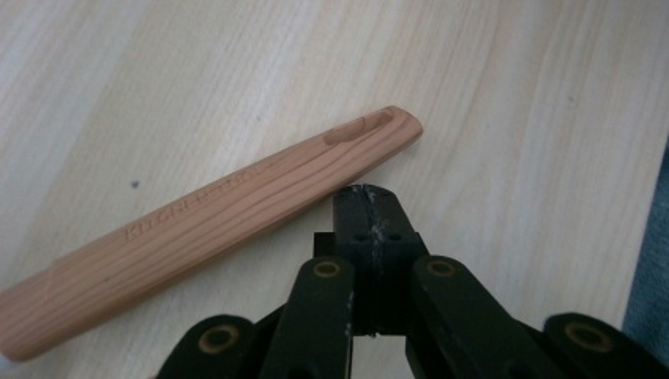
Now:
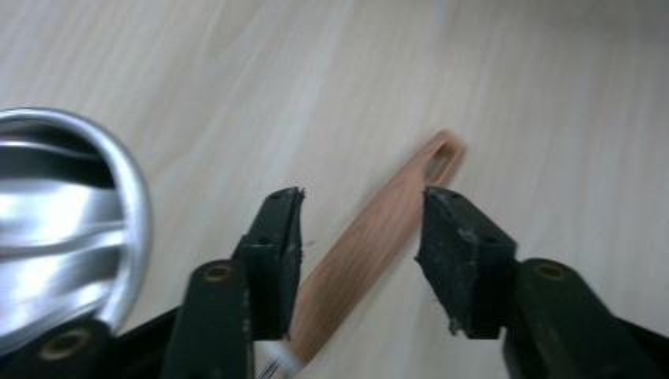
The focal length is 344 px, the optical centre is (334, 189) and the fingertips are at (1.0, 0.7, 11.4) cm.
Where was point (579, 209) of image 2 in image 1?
[514, 155]
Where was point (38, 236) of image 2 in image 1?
out of view
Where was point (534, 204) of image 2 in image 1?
[456, 146]
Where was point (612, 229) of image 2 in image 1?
[551, 184]
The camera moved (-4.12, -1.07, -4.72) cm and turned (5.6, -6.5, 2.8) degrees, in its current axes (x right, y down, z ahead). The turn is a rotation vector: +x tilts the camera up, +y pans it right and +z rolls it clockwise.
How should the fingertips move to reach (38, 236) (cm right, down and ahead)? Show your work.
In image 1: out of view, so can't triangulate
Estimated depth: about 17.0 cm
Right of the camera: about -14.8 cm
Down from the camera: about 2.3 cm
Offset = (right, down, depth) - fingertips = (-14.8, 2.3, 17.0) - (1.0, 0.7, 11.4) = (-15.8, 1.6, 5.6) cm
Is that point where the fingertips would close? no
